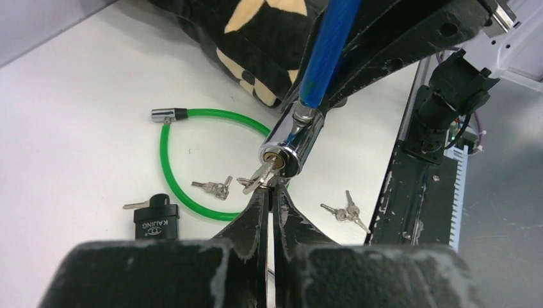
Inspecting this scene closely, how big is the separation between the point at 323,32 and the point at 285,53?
0.321 m

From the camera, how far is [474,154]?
20.48 inches

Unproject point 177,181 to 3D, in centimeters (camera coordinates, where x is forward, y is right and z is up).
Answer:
(42.1, -14.9, -4.1)

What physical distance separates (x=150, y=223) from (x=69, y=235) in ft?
0.365

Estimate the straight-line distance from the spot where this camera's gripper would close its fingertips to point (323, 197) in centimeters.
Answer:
30.2

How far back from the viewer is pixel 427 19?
13.0cm

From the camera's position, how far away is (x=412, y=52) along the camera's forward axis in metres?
0.148

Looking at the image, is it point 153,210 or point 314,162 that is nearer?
point 153,210

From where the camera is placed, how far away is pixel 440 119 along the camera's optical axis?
497 mm

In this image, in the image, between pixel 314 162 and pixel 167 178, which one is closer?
pixel 167 178

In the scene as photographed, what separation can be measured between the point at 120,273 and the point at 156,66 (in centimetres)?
59.0

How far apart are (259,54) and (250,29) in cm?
4.3

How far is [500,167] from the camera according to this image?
1.673ft

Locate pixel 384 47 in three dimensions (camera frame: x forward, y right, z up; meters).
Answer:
(0.152, 0.060, 0.059)

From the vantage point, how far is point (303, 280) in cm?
3.4

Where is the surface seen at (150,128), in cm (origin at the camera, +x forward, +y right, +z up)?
(46.7, -21.3, 4.6)

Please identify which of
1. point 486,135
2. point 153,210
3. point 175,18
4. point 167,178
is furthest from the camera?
point 175,18

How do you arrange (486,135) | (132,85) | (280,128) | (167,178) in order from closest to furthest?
(280,128)
(167,178)
(132,85)
(486,135)

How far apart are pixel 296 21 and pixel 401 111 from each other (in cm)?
29.2

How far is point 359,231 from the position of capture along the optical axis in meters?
0.413

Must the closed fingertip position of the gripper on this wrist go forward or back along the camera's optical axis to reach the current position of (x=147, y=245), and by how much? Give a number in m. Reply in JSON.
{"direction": "back", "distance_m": 0.114}

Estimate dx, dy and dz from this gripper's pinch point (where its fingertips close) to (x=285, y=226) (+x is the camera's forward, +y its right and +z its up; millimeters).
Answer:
(-59, 5, -5)

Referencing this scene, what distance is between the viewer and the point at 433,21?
130 millimetres

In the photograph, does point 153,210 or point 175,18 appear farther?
point 175,18

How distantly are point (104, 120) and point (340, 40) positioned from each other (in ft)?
1.555

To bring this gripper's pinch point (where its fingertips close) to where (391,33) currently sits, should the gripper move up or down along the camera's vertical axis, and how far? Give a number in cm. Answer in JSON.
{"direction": "up", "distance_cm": 8.5}

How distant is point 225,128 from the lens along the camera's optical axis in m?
0.485
